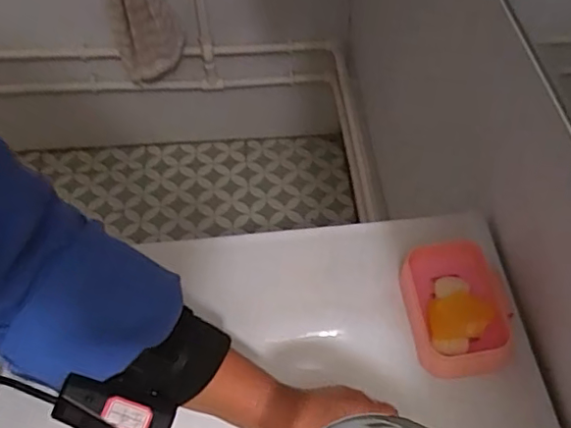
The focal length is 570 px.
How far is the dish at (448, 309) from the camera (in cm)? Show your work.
Endpoints: (456, 239), (456, 378)
Physical span ~ 13.0 cm
Span in pixels = 378 - 239 = 139 px
Distance from the camera = focal length * physical span / span in pixels = 570 * 13.0 / 139 = 53.3 cm
